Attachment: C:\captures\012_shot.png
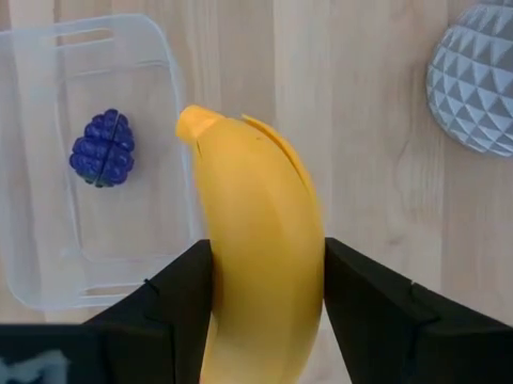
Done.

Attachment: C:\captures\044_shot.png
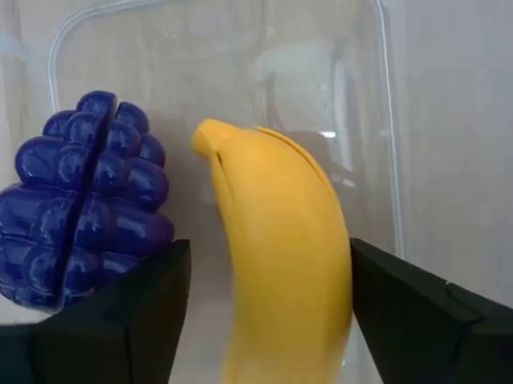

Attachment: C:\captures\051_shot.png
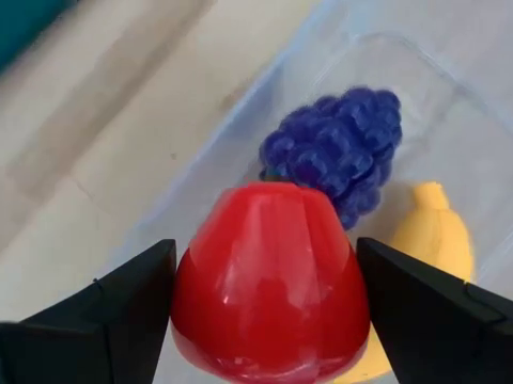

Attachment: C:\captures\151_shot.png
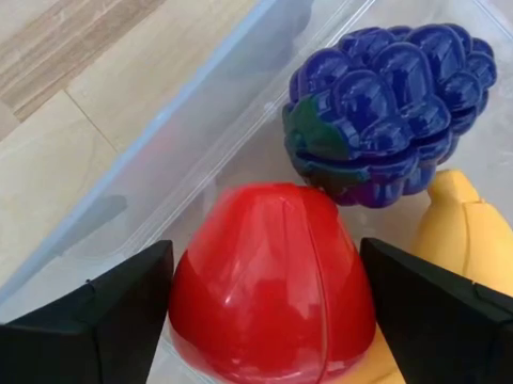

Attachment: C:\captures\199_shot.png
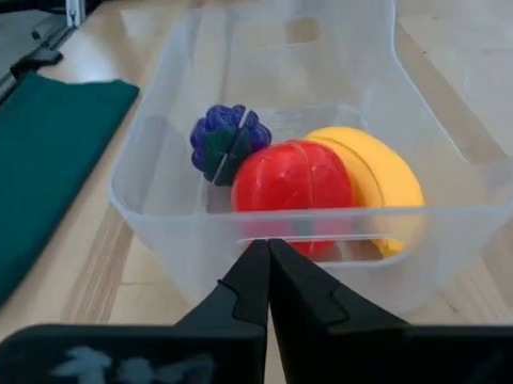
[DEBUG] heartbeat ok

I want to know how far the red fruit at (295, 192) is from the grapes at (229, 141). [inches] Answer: 2.2
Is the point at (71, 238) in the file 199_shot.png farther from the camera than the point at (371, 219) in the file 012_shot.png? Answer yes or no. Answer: No
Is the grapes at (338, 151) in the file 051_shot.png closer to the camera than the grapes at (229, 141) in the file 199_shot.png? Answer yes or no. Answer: Yes
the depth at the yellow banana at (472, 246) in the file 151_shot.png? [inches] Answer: 4.0
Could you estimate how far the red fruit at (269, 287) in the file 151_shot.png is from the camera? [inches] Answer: 3.0
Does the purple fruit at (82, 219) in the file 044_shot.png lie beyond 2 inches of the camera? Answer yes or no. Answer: Yes
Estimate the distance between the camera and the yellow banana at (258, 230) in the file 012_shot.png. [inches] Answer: 3.5
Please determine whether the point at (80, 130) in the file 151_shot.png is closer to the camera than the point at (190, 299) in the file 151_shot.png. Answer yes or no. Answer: No
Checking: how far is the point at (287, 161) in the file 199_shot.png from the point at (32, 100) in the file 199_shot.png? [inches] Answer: 10.6
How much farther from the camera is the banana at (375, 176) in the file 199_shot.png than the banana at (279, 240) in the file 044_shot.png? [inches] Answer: 3.3
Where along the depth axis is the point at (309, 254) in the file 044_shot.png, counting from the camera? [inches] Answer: 3.5
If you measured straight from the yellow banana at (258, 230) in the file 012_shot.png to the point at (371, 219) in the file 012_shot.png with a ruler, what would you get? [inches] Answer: 9.7
